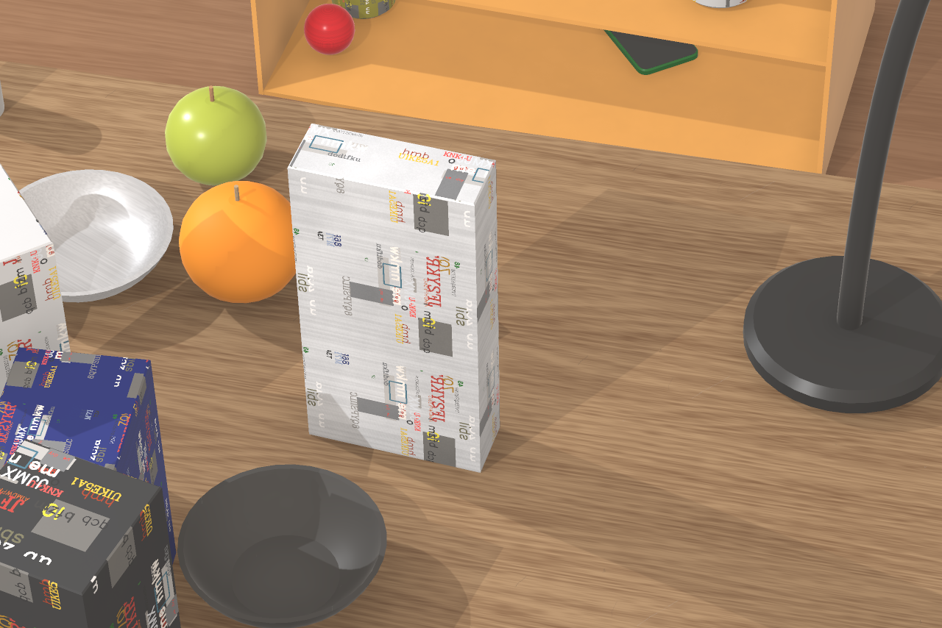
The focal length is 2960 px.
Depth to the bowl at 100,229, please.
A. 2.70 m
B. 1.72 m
B. 1.72 m
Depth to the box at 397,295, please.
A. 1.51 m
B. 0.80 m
A. 1.51 m
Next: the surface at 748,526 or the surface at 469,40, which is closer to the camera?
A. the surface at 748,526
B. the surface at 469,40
A. the surface at 748,526
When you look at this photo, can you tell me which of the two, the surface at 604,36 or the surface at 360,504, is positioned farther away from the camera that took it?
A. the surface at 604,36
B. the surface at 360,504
A. the surface at 604,36
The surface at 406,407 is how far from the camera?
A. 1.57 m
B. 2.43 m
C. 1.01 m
A. 1.57 m
